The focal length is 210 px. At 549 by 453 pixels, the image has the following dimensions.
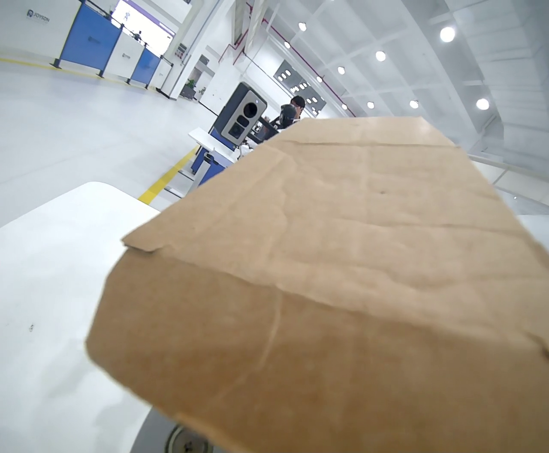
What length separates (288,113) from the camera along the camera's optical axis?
2.313 m

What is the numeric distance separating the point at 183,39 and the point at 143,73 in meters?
1.446

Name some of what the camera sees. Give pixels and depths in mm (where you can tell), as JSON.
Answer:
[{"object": "brown cardboard", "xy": [343, 258]}, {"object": "tabletop", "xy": [42, 258], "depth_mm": 319}]

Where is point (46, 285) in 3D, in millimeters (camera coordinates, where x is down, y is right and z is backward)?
(83, -343, -294)

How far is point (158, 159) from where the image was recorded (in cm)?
278.3

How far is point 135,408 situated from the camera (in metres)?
0.255

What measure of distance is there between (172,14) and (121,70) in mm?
2265

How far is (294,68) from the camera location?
5.414 meters

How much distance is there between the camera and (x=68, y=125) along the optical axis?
79.15 inches

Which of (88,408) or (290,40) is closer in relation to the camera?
(88,408)

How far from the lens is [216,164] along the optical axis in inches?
43.27

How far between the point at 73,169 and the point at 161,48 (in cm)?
604.2

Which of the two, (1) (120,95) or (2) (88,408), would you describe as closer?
(2) (88,408)

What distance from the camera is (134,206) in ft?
1.879

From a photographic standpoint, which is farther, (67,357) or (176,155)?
(176,155)

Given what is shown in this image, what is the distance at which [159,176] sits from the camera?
2467 millimetres

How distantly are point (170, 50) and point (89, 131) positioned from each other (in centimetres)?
488.4

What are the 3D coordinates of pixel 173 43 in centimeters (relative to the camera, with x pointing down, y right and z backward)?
(-502.6, -249.4, -514.7)
